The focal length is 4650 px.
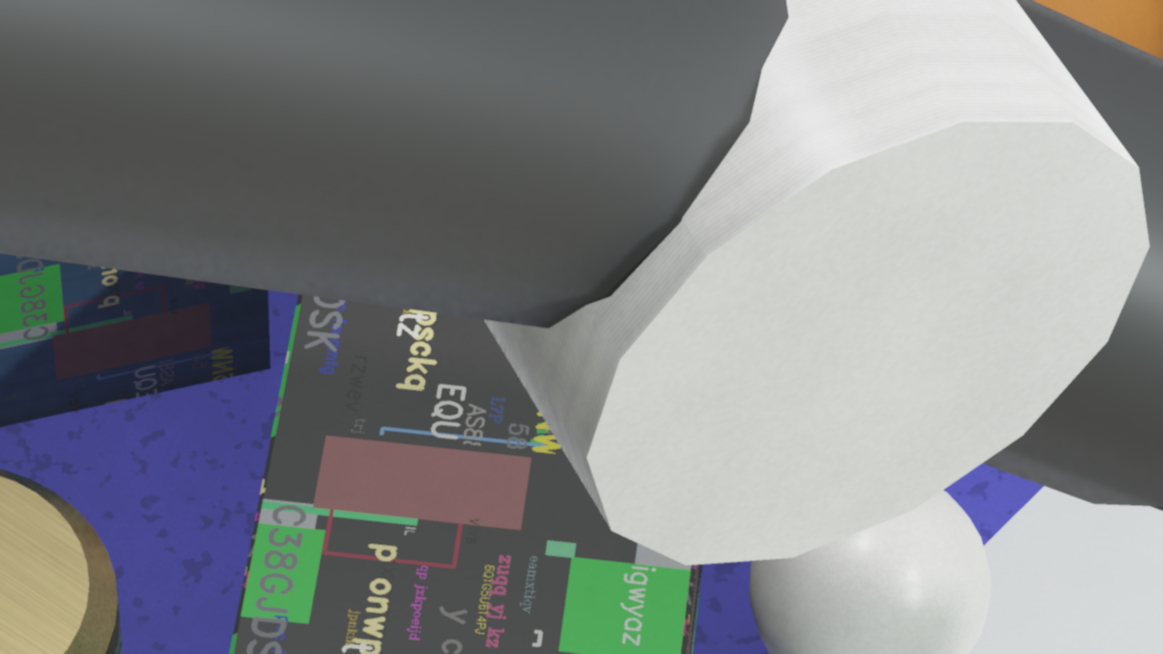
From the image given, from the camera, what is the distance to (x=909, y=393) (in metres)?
0.476

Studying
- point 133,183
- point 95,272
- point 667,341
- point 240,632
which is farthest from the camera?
point 95,272

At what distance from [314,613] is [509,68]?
34.7cm

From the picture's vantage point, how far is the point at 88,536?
2.267 feet

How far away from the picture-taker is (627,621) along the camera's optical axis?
75.2 centimetres

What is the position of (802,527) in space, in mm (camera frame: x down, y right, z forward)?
(21, 23, 486)

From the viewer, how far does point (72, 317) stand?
33.48 inches

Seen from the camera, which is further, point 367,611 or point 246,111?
point 367,611

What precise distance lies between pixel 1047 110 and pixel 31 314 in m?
0.420

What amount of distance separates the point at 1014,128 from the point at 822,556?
1.193 feet

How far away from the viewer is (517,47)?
414 mm

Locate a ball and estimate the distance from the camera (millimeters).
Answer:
(879,589), 805 millimeters

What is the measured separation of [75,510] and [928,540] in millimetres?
178

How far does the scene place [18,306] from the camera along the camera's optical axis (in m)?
0.843

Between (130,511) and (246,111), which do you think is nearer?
(246,111)

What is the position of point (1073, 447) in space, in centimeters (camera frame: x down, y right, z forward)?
(1.3, 5.3, 50.6)

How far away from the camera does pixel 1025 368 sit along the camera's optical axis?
1.584ft

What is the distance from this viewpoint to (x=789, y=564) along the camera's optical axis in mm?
812
